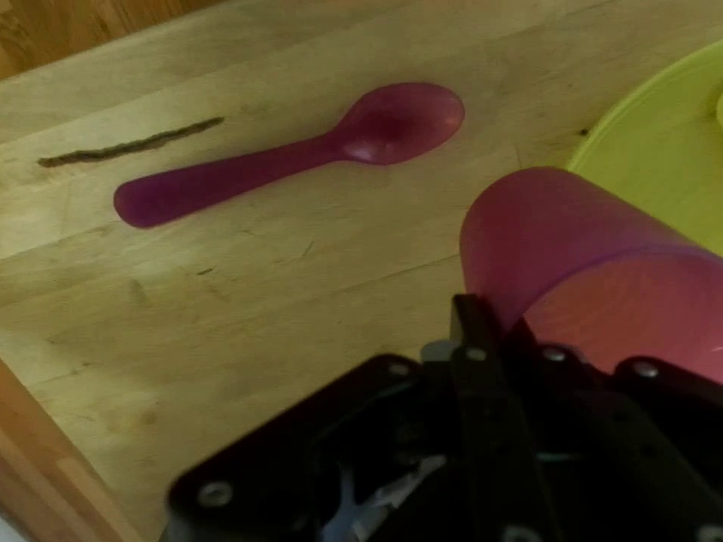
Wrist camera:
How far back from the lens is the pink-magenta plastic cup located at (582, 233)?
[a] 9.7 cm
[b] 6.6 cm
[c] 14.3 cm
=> [c] 14.3 cm
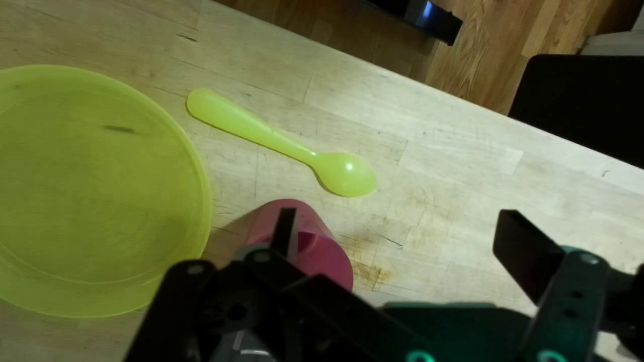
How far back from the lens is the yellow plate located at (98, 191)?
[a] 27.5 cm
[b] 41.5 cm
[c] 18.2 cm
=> [a] 27.5 cm
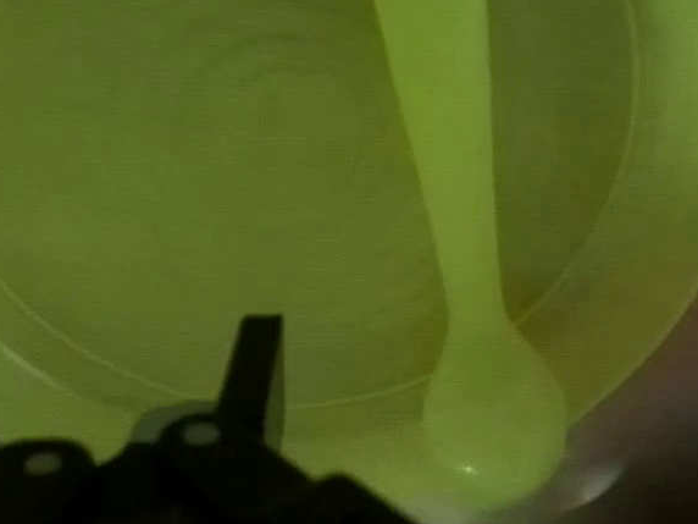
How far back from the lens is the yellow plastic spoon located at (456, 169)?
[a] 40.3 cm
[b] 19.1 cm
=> [b] 19.1 cm
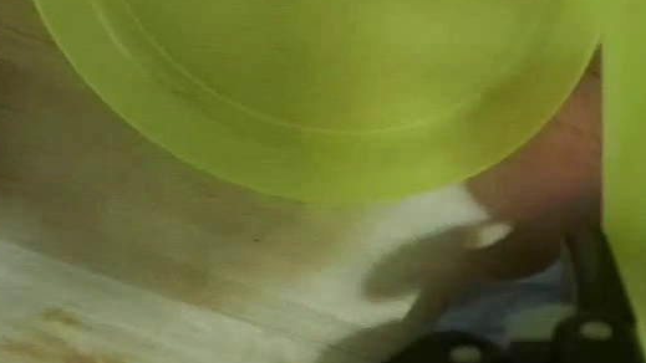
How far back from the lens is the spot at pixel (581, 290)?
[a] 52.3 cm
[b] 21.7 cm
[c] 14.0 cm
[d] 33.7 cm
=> [c] 14.0 cm
